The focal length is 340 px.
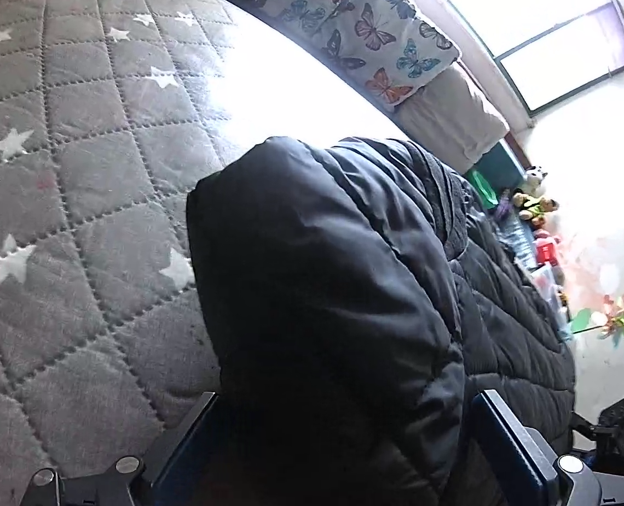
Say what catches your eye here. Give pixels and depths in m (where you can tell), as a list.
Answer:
- black quilted puffer jacket (336, 336): 0.100 m
- grey star-patterned mattress (46, 249)
- plain cushion (457, 112): 1.860 m

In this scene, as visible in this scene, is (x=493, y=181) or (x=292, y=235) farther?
(x=493, y=181)

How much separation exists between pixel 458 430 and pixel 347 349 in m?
0.058

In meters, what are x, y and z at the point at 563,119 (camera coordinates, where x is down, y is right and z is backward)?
(-1.405, 2.340, -2.383)

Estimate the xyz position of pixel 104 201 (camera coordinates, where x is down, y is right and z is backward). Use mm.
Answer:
(-36, -130, -181)

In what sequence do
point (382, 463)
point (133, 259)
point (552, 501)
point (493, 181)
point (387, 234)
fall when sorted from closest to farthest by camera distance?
1. point (552, 501)
2. point (382, 463)
3. point (387, 234)
4. point (133, 259)
5. point (493, 181)

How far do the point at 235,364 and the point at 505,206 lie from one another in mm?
2675

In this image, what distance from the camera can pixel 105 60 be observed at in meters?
0.221

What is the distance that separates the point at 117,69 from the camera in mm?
228

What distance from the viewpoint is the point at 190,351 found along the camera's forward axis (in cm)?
17.7

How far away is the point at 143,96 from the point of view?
9.26 inches

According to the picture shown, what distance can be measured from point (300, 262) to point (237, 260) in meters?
0.021

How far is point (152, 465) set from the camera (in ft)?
0.229

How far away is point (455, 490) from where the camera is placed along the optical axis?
97mm

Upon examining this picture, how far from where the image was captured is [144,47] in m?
0.260

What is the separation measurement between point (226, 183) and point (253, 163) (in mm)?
11

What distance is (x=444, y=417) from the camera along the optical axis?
10.2 centimetres

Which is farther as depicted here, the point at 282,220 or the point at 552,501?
the point at 282,220
